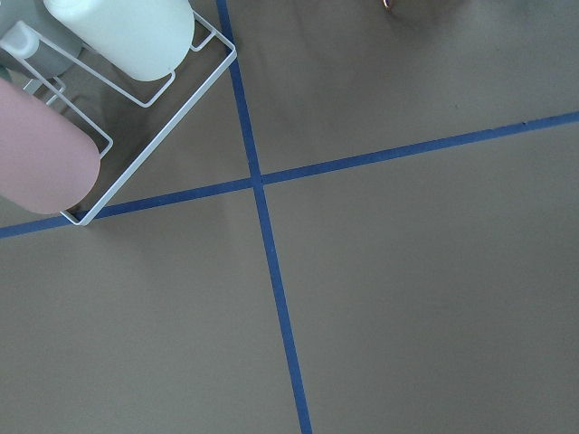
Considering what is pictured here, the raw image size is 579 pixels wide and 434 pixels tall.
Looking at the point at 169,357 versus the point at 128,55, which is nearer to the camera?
the point at 128,55

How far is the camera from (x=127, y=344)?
0.401 meters

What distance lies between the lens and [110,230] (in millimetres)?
409

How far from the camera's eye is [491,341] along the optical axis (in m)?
0.396

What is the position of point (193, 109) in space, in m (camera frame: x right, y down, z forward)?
(-0.096, -0.109, 0.417)

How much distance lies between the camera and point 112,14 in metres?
0.274

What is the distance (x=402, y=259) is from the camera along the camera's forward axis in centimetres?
40.3

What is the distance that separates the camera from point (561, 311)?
39.7 cm

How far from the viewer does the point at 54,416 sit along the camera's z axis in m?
0.397

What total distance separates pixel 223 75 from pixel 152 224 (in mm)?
163

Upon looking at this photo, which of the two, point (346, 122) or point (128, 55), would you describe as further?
point (346, 122)

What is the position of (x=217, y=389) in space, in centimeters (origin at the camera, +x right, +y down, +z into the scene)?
(-6.8, 16.0, 39.6)

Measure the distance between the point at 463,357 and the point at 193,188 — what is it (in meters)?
0.304

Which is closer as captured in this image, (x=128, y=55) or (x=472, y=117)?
(x=128, y=55)

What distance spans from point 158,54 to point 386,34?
0.753 feet

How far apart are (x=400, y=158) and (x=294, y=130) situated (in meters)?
0.107

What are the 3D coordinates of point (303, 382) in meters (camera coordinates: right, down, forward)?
(0.013, 0.154, 0.396)

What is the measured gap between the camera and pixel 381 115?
414mm

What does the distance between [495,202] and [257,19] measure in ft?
0.973

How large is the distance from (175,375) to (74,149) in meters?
0.222

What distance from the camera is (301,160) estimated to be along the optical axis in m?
0.412
